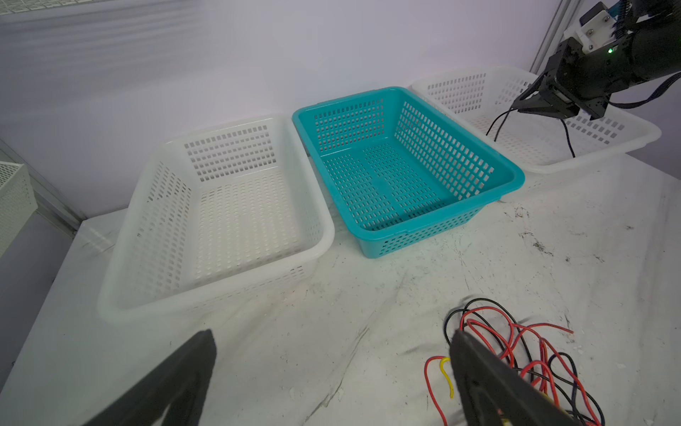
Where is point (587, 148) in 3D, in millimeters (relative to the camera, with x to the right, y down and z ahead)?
(481, -110, 454)

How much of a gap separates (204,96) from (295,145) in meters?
0.206

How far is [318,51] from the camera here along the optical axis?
46.9 centimetres

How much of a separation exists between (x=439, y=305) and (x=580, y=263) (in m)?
0.224

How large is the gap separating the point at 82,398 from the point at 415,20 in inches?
30.28

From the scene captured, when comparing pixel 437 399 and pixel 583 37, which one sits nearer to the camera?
pixel 437 399

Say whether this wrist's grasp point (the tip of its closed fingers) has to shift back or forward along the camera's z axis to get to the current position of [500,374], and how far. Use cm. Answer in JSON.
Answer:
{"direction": "back", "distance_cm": 2.4}

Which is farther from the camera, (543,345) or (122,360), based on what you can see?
(122,360)

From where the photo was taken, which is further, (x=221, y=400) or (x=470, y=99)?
(x=470, y=99)

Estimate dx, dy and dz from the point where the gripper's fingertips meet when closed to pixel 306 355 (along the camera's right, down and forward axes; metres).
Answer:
(-0.034, 0.118, 0.205)

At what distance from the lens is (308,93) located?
0.514 m

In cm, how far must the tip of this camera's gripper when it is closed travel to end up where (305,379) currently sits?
23.4

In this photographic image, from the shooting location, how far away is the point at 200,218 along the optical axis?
456 mm

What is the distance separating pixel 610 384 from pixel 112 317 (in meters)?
0.526

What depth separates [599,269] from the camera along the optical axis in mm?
343

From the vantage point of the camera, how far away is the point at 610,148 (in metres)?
0.350

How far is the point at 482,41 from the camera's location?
1.866ft

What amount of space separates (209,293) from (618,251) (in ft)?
1.858

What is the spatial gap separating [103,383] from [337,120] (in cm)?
54.1

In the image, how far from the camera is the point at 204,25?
39.1cm

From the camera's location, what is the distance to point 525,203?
1.420 feet

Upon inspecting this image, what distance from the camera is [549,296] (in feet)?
1.060

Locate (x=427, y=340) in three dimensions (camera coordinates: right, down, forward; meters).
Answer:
(0.116, 0.152, 0.299)

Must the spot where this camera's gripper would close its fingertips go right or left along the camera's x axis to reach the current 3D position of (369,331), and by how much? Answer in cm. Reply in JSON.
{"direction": "right", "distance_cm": 4.7}

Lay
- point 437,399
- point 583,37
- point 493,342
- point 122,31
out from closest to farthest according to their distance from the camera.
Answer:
point 437,399
point 493,342
point 583,37
point 122,31

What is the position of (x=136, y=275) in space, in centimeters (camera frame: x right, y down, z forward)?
(-24.4, 7.6, 29.6)

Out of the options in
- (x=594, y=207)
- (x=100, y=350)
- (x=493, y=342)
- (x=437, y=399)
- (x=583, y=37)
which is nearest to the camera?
(x=437, y=399)
